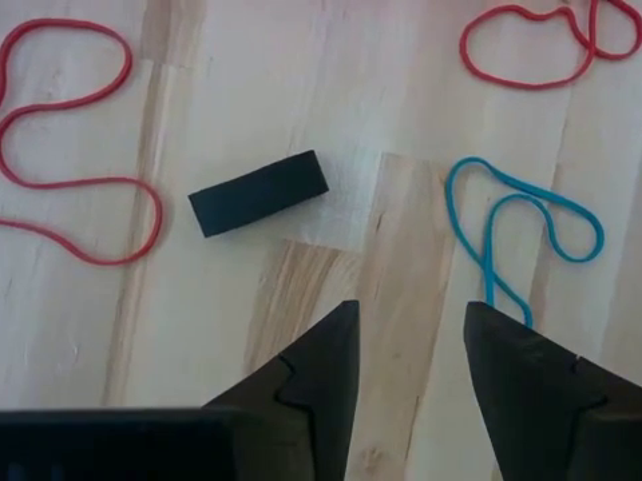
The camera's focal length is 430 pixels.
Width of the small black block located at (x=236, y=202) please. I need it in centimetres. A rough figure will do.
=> 2 cm
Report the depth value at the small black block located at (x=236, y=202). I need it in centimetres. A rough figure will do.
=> 17 cm
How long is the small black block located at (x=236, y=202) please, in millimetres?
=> 54 mm
